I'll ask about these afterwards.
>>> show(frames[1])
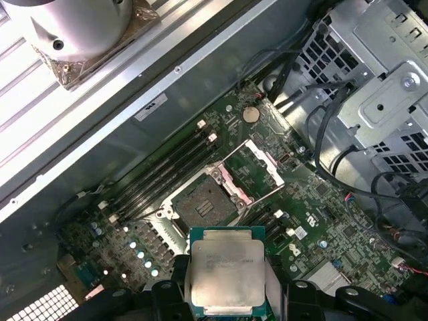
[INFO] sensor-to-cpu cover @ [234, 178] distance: 12.5 in
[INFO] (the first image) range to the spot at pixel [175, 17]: 13.9 in
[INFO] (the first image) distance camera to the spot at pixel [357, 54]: 9.7 in
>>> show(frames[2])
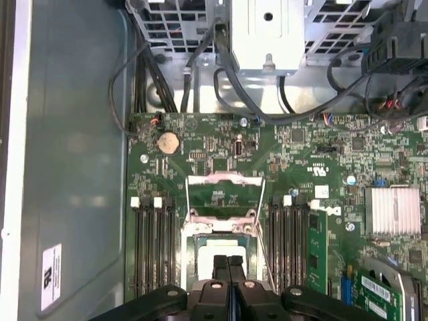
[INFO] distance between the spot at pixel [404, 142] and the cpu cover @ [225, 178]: 6.9 in
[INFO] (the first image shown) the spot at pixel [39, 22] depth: 11.2 in
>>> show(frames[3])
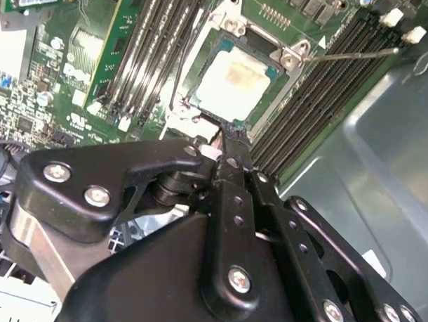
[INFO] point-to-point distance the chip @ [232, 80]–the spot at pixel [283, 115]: 2.0 in
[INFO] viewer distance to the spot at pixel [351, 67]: 7.7 in
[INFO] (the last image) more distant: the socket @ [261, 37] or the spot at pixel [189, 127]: the spot at pixel [189, 127]
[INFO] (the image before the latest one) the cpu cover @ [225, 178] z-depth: 9.7 in
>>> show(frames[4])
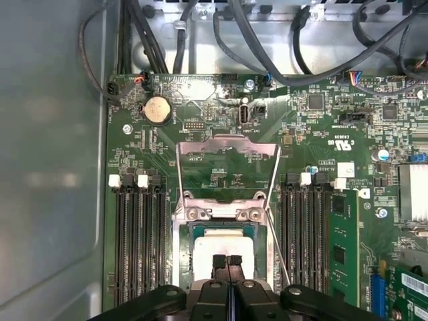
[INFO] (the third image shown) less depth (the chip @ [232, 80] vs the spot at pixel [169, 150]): the spot at pixel [169, 150]
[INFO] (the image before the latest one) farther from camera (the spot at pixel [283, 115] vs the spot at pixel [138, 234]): the spot at pixel [138, 234]
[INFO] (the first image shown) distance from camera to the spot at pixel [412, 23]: 9.6 in
